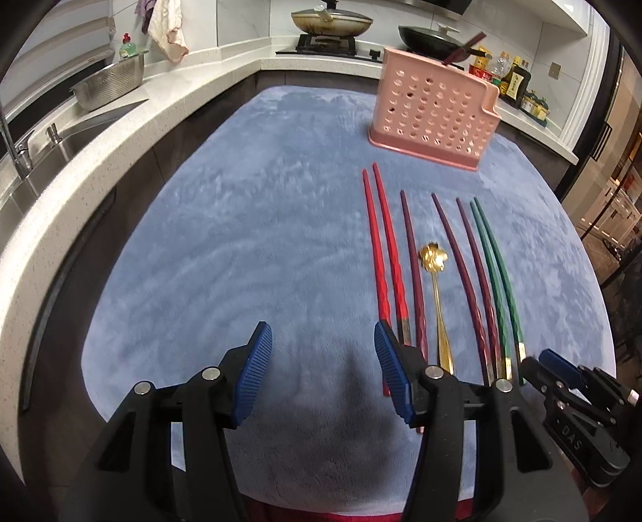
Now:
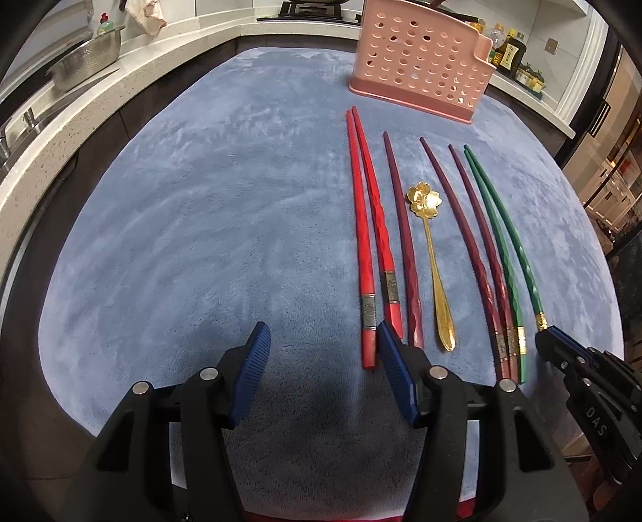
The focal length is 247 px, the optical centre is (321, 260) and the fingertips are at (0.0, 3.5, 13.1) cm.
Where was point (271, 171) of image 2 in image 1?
[308, 230]
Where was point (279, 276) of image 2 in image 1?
[320, 322]
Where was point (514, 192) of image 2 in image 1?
[512, 238]
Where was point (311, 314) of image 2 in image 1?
[346, 351]
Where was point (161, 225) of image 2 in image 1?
[215, 274]
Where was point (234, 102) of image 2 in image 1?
[266, 153]
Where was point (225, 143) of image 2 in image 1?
[264, 199]
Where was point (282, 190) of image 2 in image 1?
[318, 249]
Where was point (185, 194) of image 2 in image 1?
[235, 247]
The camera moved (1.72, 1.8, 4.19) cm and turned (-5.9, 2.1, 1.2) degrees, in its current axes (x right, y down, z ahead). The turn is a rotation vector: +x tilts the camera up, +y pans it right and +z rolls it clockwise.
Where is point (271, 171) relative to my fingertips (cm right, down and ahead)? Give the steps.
Same point in image 1: (308, 230)
Lens distortion: too large to triangulate
Depth ≈ 17.5 cm
Right of the camera ≈ -3.8 cm
Down from the camera ≈ -6.7 cm
Offset = (right, down, depth) - fingertips = (-3.8, -6.7, 17.5) - (0.0, 3.5, 13.1) = (-3.8, -10.2, 4.4) cm
Between the fingers? no
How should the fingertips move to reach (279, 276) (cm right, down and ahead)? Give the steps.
Same point in image 1: (320, 322)
Lens distortion: small
Corrected for the turn = (320, 322) rotated by (5.9, -2.1, -1.2) degrees = (312, 296)
Shift in x = 312 - 279 = 33 px
Pixels from centre = 312 - 321 = -9 px
Depth = (focal length × move right - pixels from centre × move ahead) / shift = (247 × 1.72 - (-9) × 4.19) / 33 = (424.84 - (-37.71)) / 33 = 462.55 / 33 = 14.0 cm
Right of the camera = (x - centre x) × depth / focal length = (279 - 321) × 14.0 / 247 = -2.4 cm
Down from the camera = (y - centre y) × depth / focal length = (276 - 260) × 14.0 / 247 = 0.9 cm
Offset = (right, down, depth) - fingertips = (-2.4, 0.9, 14.0) - (0.0, 3.5, 13.1) = (-2.4, -2.6, 0.9) cm
Between the fingers? no
